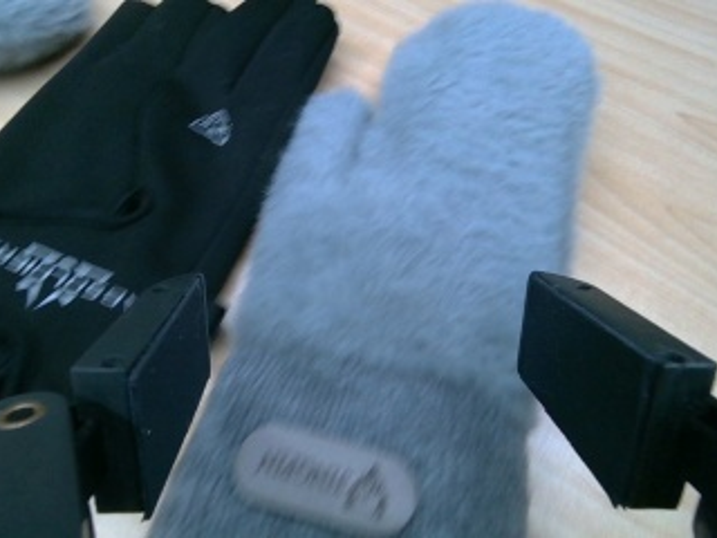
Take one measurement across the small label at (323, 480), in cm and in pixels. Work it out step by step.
Actual span ≈ 4.0 cm
Edges: (237, 456), (416, 506)
Apparent span = √((416 − 237)² + (506 − 456)²) = 186 px
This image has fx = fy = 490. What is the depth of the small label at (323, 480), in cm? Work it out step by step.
Distance = focal length × actual span ÷ apparent span = 490 × 4.0 ÷ 186 = 10.5 cm
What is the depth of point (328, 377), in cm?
12.4
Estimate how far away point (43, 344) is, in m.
0.13
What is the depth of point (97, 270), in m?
0.14
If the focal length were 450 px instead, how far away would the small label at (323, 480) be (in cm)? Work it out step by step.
Distance = focal length × actual span ÷ apparent span = 450 × 4.0 ÷ 186 = 9.7 cm
